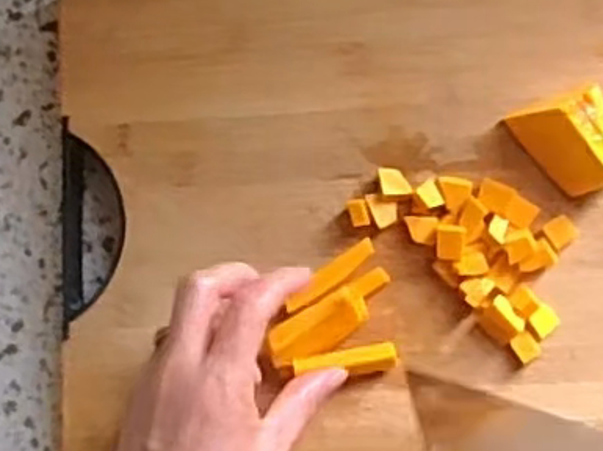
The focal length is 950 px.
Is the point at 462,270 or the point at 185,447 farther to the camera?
the point at 462,270

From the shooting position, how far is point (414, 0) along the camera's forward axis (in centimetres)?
51.1

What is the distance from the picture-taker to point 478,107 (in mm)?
509

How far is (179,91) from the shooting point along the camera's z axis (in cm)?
52.5

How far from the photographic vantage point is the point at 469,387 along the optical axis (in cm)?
49.3

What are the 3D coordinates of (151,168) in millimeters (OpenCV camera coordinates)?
(-83, -32, 524)

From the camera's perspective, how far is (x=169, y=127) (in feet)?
1.72

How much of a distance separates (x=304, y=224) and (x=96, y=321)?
12.5 cm

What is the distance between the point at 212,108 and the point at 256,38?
0.155 feet

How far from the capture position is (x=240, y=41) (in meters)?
0.53

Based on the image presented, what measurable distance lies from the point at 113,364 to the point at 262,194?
4.80 inches

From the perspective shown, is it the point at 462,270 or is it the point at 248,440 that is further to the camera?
the point at 462,270

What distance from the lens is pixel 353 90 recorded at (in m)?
0.51

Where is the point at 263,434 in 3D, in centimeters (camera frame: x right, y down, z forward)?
(-1.7, 9.4, 43.9)

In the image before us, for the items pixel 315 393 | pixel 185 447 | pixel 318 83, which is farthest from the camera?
pixel 318 83

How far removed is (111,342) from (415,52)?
229mm

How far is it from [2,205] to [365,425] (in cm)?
24.5

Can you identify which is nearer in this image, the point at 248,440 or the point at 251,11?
the point at 248,440

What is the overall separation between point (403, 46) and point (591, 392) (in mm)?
206

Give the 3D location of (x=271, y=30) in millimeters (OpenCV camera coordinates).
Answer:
(-17, -110, 526)

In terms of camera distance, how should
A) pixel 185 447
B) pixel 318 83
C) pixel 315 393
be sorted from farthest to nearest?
pixel 318 83, pixel 315 393, pixel 185 447

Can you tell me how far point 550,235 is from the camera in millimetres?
496

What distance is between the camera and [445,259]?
493mm
